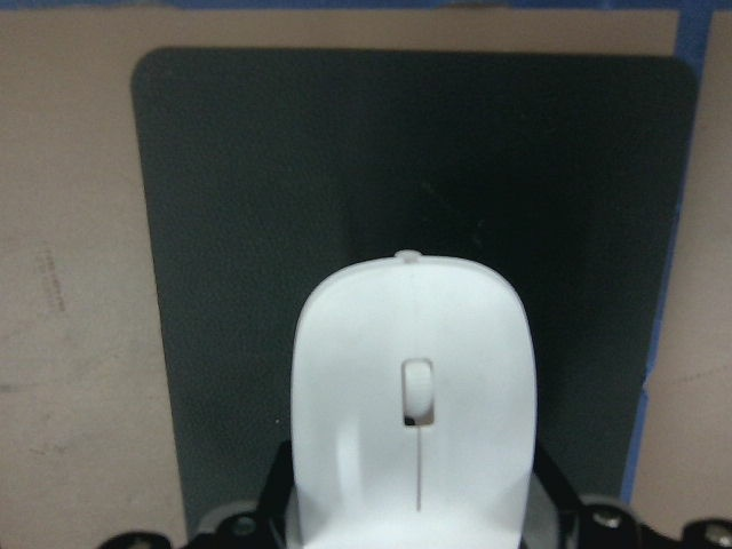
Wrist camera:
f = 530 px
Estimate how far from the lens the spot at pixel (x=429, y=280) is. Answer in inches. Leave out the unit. 4.7
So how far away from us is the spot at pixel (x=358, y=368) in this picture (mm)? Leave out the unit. 121
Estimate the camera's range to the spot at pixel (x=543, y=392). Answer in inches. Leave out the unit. 7.4
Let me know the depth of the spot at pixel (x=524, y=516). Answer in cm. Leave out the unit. 14.5
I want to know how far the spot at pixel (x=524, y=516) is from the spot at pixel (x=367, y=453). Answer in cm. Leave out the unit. 5.3
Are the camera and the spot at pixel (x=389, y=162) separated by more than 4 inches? Yes
